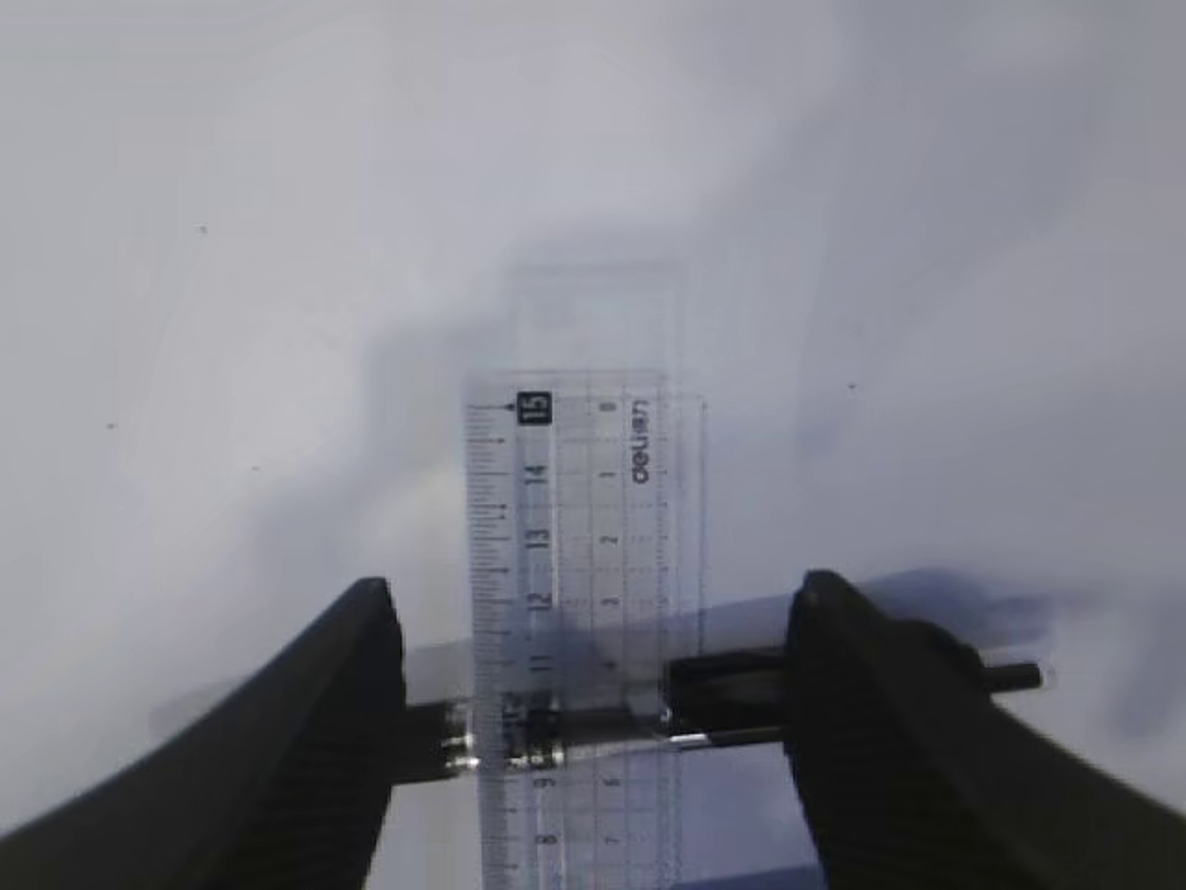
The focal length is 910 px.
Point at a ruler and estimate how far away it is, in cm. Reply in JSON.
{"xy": [579, 458], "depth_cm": 14.3}
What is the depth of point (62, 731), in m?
0.16
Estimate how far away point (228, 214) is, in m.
0.14
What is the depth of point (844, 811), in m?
0.10
